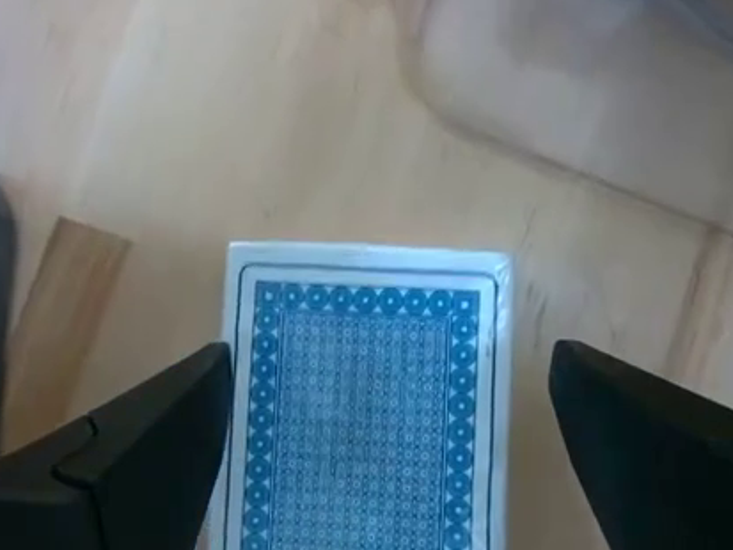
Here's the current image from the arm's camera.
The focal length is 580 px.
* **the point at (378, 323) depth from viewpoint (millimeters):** 122
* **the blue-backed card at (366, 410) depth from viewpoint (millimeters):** 122
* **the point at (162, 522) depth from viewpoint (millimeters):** 75
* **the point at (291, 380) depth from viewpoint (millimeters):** 121
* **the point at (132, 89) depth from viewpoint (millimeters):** 144
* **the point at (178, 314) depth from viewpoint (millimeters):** 141
